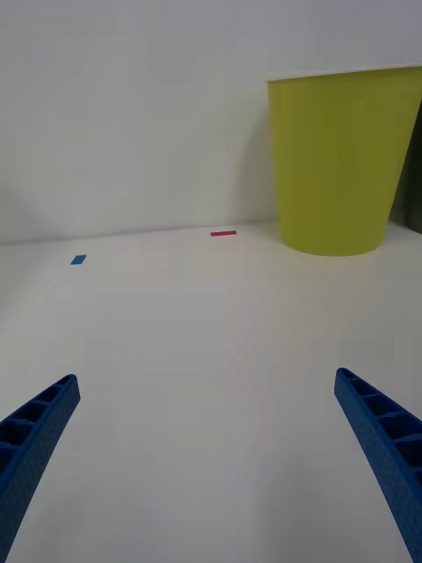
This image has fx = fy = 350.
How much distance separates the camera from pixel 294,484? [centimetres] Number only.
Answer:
21.7
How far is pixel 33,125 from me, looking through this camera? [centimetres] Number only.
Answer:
55.7
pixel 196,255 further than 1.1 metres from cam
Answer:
no
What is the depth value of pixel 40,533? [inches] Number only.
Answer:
8.0
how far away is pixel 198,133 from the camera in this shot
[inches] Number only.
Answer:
22.4
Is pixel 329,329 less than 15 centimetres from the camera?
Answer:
no
